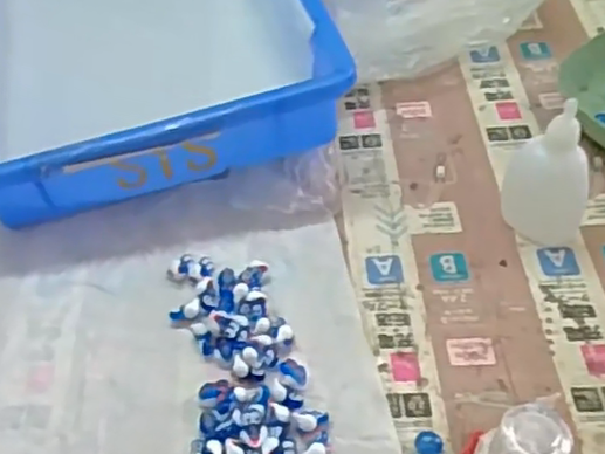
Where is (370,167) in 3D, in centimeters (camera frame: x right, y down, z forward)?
(4.2, -3.8, 50.2)

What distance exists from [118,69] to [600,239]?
343mm

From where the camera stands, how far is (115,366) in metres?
0.408

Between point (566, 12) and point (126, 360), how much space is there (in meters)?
0.419

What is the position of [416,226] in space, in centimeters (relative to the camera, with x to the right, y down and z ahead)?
(6.6, -0.1, 47.1)

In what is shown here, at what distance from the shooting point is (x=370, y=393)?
15.61 inches

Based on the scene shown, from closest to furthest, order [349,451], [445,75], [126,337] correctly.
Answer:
[349,451] < [126,337] < [445,75]

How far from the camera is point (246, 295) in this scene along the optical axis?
16.78 inches

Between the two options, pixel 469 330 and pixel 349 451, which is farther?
pixel 469 330

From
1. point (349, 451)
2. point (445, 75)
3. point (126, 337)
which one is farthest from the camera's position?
point (445, 75)

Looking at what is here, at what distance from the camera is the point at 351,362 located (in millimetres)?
408

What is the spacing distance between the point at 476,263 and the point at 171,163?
186 mm

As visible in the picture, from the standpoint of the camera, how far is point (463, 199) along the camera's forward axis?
1.584 feet

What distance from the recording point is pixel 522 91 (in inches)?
21.38

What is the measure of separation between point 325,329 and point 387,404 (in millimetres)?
53

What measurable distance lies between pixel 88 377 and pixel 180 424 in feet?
0.197

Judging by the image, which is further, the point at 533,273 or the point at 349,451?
the point at 533,273

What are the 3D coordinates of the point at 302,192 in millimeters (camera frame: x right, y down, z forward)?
(-1, -21, 468)

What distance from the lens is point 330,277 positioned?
1.453ft

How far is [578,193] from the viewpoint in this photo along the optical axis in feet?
1.421

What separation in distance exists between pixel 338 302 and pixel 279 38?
0.230 metres

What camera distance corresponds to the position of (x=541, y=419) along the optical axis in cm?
34.0

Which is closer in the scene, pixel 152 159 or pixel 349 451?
pixel 349 451
